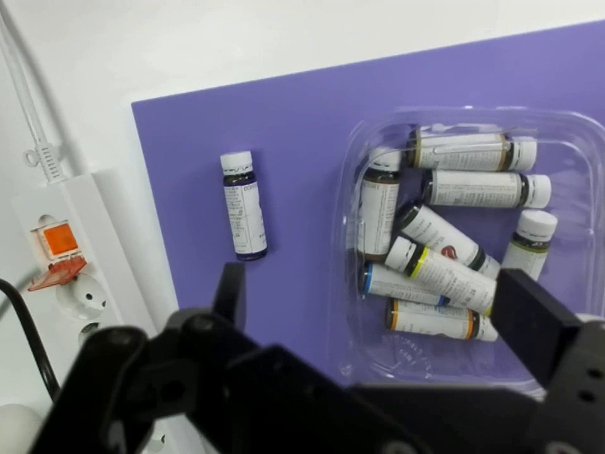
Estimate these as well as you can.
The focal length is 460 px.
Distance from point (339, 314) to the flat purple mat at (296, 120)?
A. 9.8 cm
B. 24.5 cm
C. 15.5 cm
C.
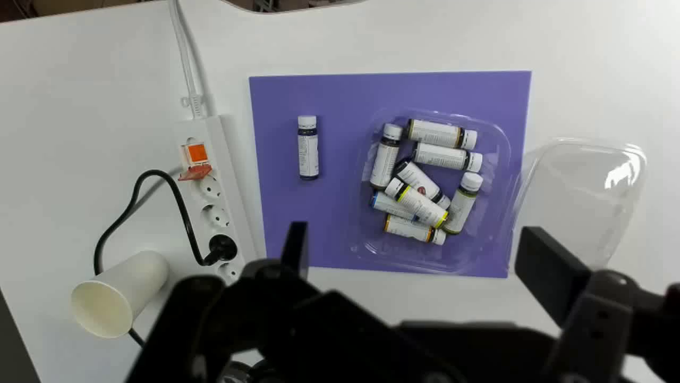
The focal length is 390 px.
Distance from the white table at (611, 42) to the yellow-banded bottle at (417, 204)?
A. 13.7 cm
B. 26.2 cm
B.
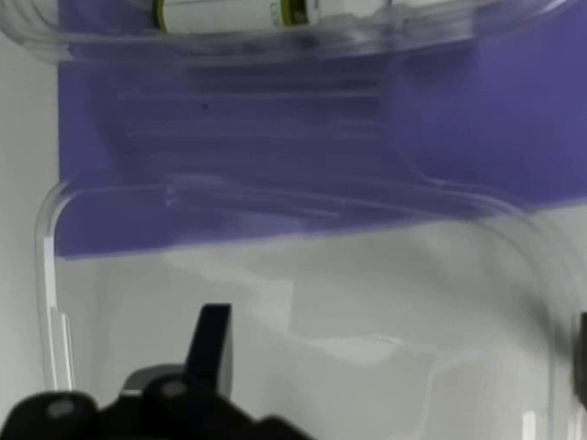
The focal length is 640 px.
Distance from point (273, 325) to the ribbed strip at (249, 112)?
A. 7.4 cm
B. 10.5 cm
A.
